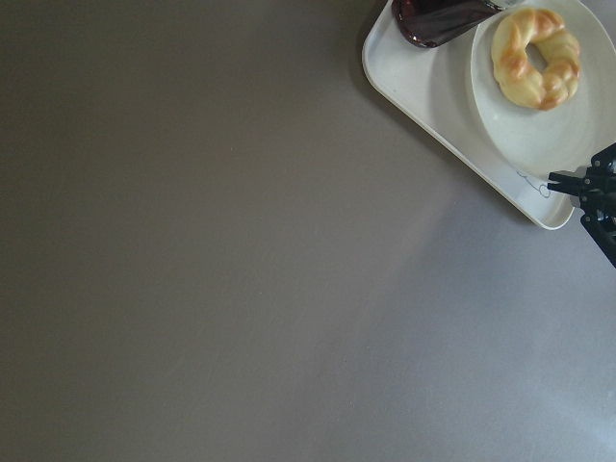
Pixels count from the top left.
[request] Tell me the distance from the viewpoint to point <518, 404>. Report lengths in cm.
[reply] ~50.7 cm
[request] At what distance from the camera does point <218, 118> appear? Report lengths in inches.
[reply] ~14.1 in
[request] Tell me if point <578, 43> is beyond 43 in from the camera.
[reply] no
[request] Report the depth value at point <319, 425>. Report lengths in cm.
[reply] ~40.9 cm
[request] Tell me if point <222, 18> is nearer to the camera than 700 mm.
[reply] yes
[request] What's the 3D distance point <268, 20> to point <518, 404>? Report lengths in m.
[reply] ~0.479 m
